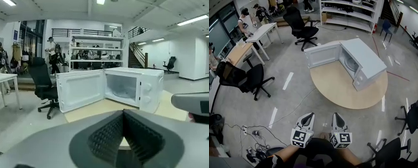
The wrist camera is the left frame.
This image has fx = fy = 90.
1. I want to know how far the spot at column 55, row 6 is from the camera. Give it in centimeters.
248.8 cm.
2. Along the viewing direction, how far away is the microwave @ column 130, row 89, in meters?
0.927 m.
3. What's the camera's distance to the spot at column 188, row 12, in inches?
77.9 in.
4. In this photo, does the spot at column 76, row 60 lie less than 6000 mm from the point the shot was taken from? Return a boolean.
True
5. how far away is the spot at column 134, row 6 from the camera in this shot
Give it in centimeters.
It's 240.5 cm away.
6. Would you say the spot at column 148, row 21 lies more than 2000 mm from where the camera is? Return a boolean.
True
